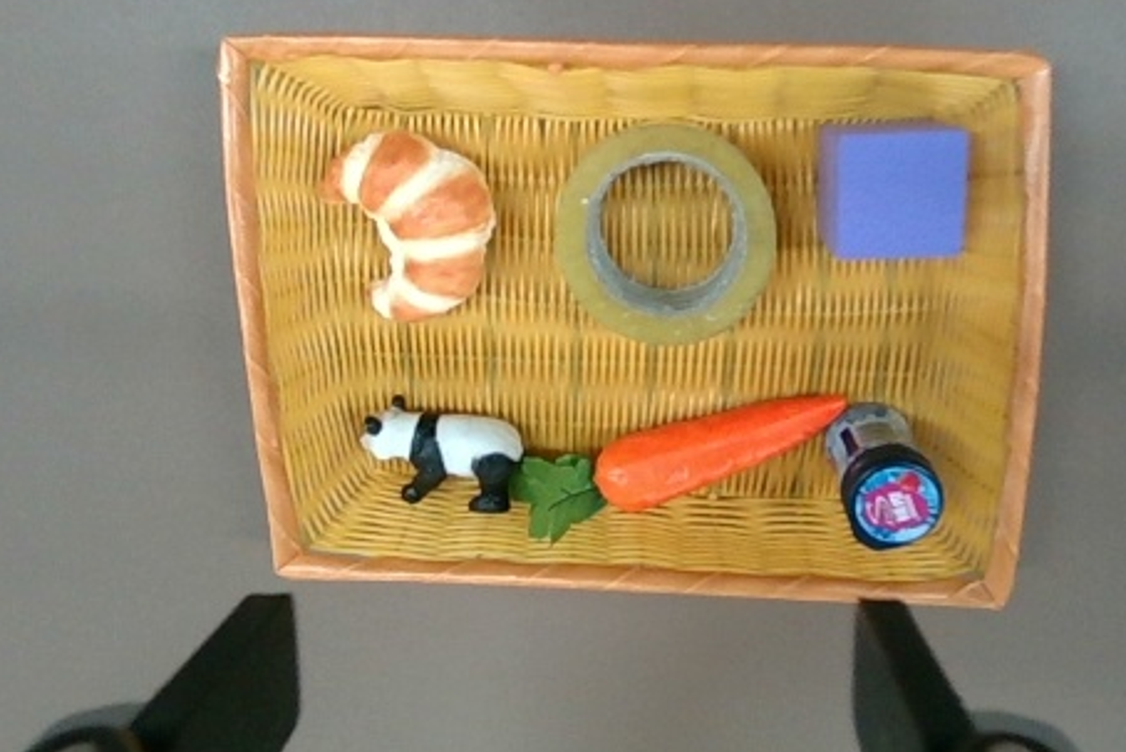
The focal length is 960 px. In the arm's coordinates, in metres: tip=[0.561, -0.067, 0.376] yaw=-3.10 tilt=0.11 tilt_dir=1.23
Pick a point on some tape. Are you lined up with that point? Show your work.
Tape: at (663, 229)
Going straight down, the gripper lands at: (644, 276)
Offset right in the picture ≈ 0.011 m
Offset up in the picture ≈ 0.027 m
Picture right, in the arm's axes = (cos(yaw), sin(yaw)) = (cos(-3.10), sin(-3.10)) = (-0.999, -0.042)
Picture up, in the arm's axes = (-sin(yaw), cos(yaw)) = (0.042, -0.999)
Move = offset right × picture right + offset up × picture up = 0.011 × (-0.999, -0.042) + 0.027 × (0.042, -0.999) = (-0.010, -0.027) m
Target = tip + move = (0.561, -0.067) + (-0.010, -0.027) = (0.551, -0.094) m
Distance to move = √((-0.010)² + (-0.027)²) = 0.029 m
Lined up (within 0.02 m)? 0.029 ≥ 0.02, so no
